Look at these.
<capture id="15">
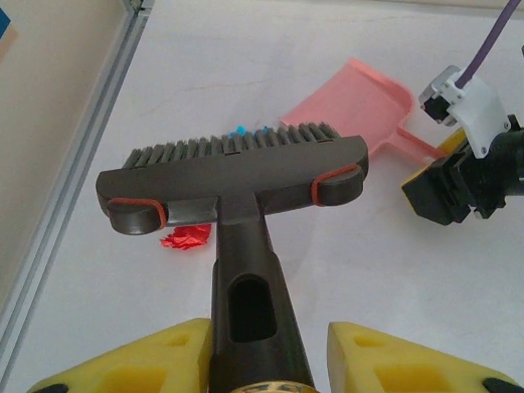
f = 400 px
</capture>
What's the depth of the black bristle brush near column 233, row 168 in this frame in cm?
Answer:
18.8
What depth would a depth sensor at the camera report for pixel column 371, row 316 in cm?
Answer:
41.3
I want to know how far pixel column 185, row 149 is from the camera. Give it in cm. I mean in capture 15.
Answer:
21.5
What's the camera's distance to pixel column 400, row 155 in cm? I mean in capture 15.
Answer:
48.6
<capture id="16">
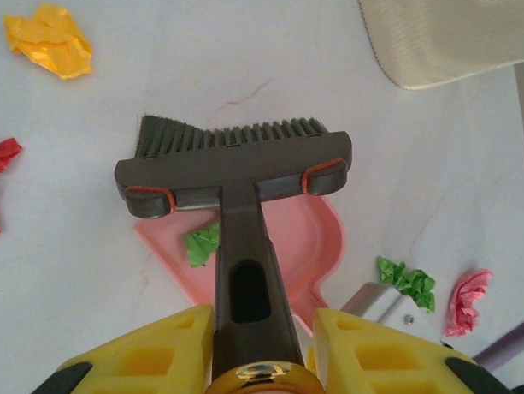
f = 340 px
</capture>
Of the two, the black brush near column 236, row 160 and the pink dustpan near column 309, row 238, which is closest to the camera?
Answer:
black brush
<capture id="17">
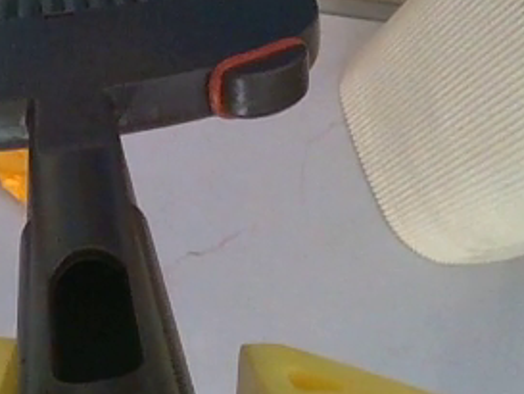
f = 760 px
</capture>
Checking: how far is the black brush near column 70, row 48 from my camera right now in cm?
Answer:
18.0
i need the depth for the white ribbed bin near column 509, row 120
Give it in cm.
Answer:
51.9
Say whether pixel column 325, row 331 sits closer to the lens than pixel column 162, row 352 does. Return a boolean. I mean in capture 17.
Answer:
false
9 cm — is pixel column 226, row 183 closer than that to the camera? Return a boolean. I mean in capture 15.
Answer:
false
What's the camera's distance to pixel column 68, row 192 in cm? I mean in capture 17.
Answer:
12.4
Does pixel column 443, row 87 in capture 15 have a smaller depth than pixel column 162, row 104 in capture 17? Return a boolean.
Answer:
false
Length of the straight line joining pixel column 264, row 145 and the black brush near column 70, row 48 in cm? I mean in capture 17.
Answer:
43.4
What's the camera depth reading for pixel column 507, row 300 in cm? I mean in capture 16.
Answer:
46.4
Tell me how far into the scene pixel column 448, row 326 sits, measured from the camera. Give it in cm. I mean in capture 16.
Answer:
40.1
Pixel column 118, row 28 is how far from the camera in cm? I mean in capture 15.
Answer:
63.2
